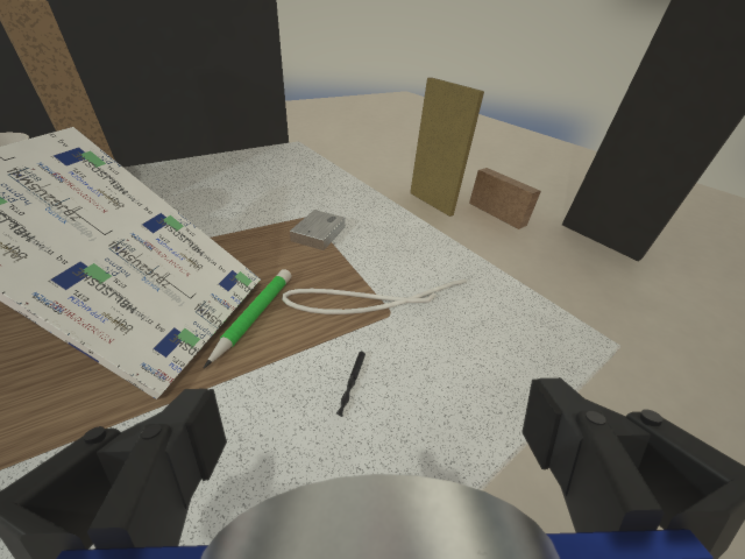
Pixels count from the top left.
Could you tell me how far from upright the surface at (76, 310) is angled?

about 52°

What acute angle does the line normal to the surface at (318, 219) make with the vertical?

about 0°

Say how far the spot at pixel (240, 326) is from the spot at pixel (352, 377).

about 12.5 cm

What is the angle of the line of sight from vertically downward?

about 51°

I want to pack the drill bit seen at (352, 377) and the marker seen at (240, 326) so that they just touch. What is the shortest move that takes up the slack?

about 11.6 cm

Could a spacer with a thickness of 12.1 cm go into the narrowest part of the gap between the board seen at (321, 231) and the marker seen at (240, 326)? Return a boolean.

false

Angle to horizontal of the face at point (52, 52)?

about 90°

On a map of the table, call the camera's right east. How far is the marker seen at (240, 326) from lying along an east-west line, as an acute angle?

about 72°

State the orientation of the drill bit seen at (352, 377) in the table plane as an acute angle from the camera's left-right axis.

about 75°

